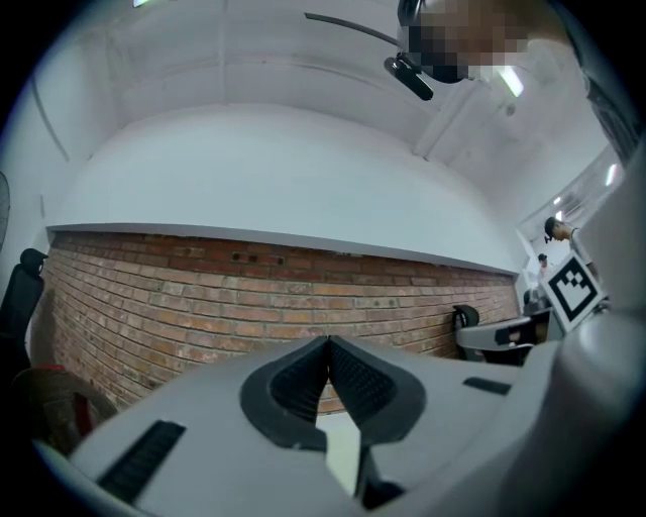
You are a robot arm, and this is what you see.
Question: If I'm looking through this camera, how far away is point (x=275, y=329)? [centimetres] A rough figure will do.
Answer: 52

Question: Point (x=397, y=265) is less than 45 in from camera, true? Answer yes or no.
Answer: Yes

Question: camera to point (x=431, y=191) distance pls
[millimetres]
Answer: 1037

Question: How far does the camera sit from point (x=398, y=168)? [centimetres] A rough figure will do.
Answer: 103

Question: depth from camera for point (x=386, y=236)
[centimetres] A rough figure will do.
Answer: 66

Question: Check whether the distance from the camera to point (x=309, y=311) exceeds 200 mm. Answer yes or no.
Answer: Yes

